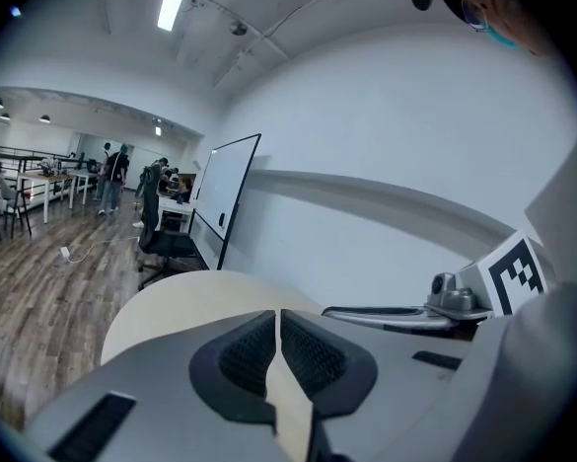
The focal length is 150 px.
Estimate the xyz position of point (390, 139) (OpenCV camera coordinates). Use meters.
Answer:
(0.496, -0.445, 0.596)

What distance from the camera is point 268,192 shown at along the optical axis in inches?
52.51

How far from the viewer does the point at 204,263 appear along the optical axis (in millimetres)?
2112

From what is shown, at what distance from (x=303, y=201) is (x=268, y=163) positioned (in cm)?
45.7

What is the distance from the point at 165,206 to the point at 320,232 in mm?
2409

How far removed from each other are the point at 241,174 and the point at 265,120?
73.7 cm

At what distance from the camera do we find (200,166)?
256.9 cm

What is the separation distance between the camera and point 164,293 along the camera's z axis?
46.5 centimetres

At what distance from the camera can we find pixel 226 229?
3.705 ft

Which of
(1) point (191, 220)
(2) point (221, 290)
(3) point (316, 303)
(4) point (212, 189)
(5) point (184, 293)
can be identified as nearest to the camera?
(5) point (184, 293)

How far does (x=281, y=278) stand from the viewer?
1090 millimetres

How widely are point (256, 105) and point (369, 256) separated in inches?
83.28

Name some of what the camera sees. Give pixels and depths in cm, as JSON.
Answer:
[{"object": "round pale table", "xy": [175, 302], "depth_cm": 45.3}]

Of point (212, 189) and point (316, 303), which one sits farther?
point (212, 189)

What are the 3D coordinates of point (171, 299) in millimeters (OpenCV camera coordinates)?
(-465, 271, 457)

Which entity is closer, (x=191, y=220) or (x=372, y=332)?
(x=372, y=332)

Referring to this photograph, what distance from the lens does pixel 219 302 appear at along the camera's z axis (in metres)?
0.570

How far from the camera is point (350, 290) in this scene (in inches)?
29.59
